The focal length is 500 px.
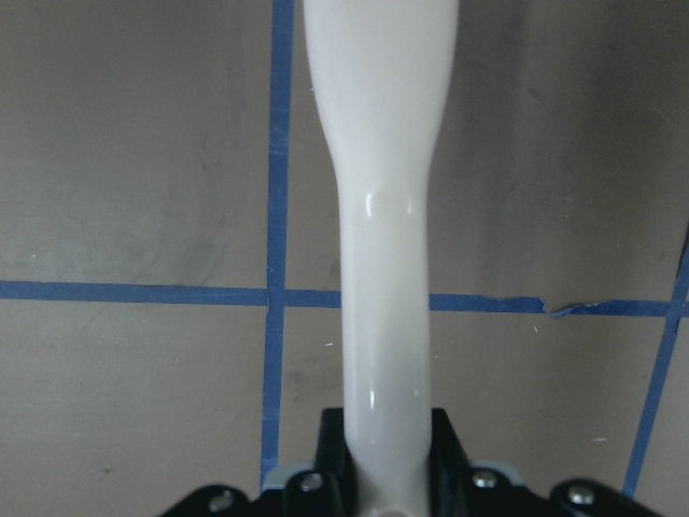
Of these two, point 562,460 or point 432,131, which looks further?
point 562,460

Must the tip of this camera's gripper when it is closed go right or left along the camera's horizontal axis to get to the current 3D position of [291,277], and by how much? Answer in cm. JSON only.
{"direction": "left", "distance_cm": 4.3}

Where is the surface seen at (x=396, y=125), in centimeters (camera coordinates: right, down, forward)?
(1.2, -3.4, 12.9)

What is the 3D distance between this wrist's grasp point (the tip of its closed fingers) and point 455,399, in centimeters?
15.2

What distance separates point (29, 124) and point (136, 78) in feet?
0.182

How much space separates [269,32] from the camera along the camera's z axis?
0.234m

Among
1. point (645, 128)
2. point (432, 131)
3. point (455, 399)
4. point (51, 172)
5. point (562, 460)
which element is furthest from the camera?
point (562, 460)

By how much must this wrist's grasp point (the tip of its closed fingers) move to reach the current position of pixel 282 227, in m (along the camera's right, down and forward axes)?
(-0.047, -0.074, 0.101)

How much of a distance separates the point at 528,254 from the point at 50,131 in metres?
0.253

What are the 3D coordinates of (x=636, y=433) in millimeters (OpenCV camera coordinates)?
(185, 115, 320)

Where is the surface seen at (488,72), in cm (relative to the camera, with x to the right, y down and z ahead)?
(6.9, -9.1, 24.9)

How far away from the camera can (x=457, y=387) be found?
297 mm

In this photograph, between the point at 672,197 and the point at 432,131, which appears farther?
the point at 672,197

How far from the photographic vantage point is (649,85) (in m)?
0.258

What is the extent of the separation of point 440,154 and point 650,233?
0.433 ft

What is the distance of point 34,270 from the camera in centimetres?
25.3

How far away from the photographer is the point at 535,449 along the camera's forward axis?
1.034 ft

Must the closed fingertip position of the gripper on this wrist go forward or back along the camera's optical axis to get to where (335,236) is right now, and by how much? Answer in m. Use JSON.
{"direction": "forward", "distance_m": 0.105}

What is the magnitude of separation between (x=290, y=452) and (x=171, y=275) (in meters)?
0.128

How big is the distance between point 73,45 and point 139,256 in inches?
4.06

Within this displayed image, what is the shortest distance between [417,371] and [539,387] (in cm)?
20.3

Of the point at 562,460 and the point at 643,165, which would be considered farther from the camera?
the point at 562,460

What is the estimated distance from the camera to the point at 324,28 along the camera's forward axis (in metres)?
0.130

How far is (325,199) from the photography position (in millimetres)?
259

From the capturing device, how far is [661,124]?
0.867 feet

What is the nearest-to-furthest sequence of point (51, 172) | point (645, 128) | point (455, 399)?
point (51, 172), point (645, 128), point (455, 399)

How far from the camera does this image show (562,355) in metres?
0.299
